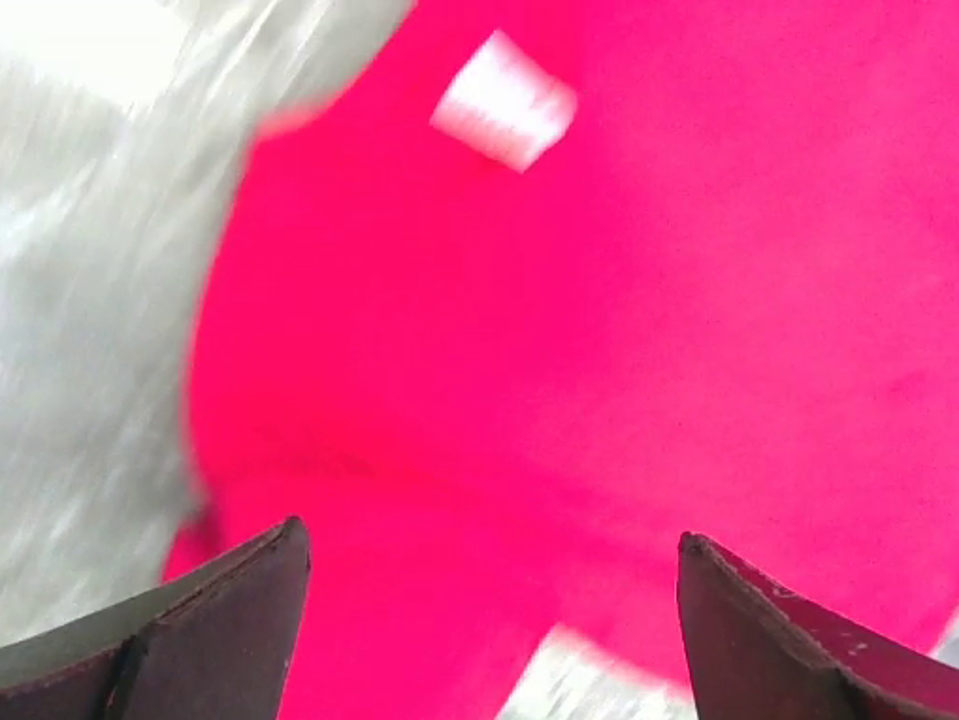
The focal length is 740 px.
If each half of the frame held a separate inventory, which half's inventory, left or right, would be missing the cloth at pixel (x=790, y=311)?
left
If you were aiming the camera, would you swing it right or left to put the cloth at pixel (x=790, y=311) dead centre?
right
